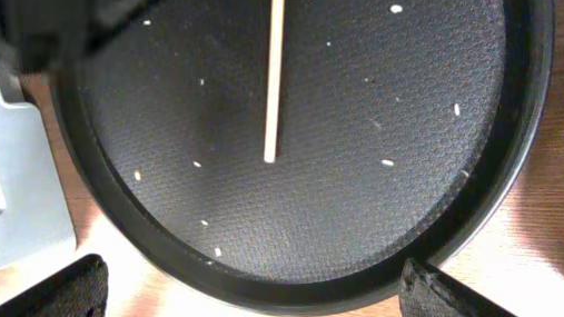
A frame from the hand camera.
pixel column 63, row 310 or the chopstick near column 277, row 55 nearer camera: pixel column 63, row 310
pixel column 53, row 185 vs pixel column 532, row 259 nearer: pixel column 532, row 259
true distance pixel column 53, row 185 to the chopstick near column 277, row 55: 0.281 m
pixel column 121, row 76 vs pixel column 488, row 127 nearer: pixel column 488, row 127
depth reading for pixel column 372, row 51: 0.223 m
